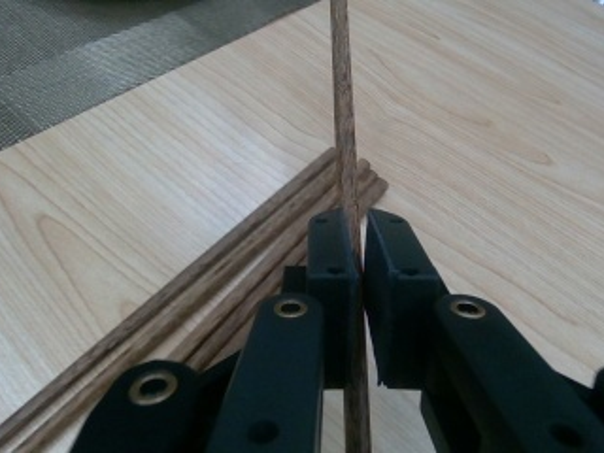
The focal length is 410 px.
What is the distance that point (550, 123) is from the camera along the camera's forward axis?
262mm

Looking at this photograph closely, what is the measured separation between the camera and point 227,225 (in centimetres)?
19.0

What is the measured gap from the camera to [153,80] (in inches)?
9.45

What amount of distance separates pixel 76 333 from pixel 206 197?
0.259 ft

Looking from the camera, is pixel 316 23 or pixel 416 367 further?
pixel 316 23

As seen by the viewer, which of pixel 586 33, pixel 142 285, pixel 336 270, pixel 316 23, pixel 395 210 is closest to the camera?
pixel 336 270

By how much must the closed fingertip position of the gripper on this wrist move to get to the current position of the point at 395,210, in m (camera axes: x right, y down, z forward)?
(0.036, -0.014, 0.094)

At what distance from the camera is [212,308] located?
16.6 cm

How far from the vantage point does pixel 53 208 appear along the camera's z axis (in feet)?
0.606

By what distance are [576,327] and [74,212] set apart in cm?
23.1

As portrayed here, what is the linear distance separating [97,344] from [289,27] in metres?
0.238

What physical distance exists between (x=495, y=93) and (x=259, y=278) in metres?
0.212

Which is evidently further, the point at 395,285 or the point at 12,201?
the point at 12,201

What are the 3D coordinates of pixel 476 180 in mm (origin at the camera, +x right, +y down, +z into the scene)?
(97, -26, 225)

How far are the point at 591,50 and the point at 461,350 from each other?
0.375m

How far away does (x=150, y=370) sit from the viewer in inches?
2.39

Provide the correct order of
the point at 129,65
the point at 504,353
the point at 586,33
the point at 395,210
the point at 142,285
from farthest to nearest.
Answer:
the point at 586,33
the point at 129,65
the point at 395,210
the point at 142,285
the point at 504,353

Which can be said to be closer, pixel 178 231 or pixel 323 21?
pixel 178 231

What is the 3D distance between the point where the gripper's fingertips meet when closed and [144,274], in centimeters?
9.8

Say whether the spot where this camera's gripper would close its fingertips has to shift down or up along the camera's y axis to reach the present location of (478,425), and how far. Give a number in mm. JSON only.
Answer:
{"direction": "down", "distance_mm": 20}

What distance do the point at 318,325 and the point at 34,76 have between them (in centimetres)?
24.3

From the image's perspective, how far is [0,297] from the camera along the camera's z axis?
6.29 inches

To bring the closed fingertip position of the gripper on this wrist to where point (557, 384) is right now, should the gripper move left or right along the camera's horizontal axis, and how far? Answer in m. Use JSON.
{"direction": "right", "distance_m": 0.022}

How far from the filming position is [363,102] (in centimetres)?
25.1

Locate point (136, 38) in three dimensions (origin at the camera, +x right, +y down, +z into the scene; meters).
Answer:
(-0.104, -0.119, 0.260)

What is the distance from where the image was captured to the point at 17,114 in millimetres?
213

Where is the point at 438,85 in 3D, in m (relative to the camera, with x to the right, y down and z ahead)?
(0.091, -0.094, 0.271)
